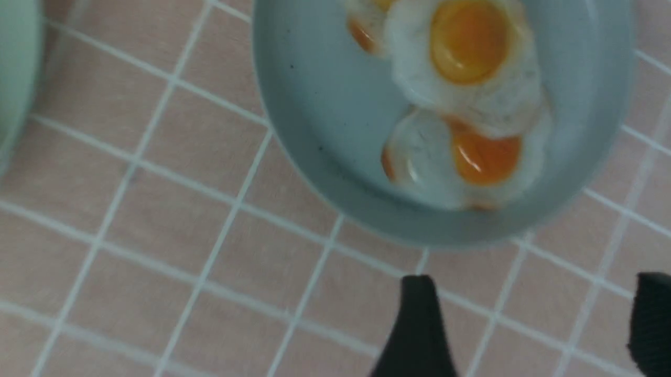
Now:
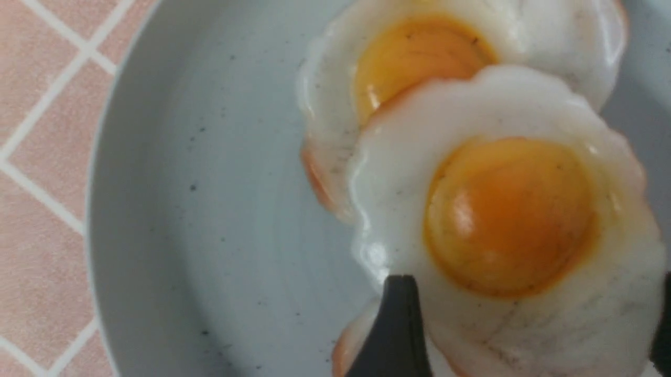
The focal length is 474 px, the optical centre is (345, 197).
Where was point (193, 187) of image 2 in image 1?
[291, 66]
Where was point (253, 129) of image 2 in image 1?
[316, 25]
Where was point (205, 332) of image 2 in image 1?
[320, 148]
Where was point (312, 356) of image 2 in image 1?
[381, 147]
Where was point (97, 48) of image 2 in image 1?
out of view
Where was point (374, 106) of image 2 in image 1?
out of view
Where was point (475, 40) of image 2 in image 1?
out of view
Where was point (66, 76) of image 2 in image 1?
[203, 16]
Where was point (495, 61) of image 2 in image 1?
out of view
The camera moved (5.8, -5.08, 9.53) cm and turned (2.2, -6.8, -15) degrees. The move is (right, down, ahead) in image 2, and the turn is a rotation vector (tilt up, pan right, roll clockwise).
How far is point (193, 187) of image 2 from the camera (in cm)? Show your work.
Same point in image 1: (291, 66)
Lens distortion: small
Corrected for the turn = (291, 66) rotated by (-2.2, 6.8, 15) degrees = (380, 83)
Shift in x = 380 - 193 = 187 px
Pixels from centre = 380 - 345 = 35 px
Depth = (focal length · move right - pixels from centre · move ahead) / shift = (474 · 5.8 - 35 · 9.53) / 187 = (2749.2 - 333.55) / 187 = 2415.65 / 187 = 12.9 cm
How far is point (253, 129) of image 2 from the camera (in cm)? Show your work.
Same point in image 1: (316, 25)
Lens distortion: small
Corrected for the turn = (316, 25) rotated by (-2.2, 6.8, 15) degrees = (415, 50)
Shift in x = 415 - 253 = 162 px
Pixels from centre = 415 - 345 = 70 px
Depth = (focal length · move right - pixels from centre · move ahead) / shift = (474 · 5.8 - 70 · 9.53) / 162 = (2749.2 - 667.1) / 162 = 2082.1 / 162 = 12.9 cm
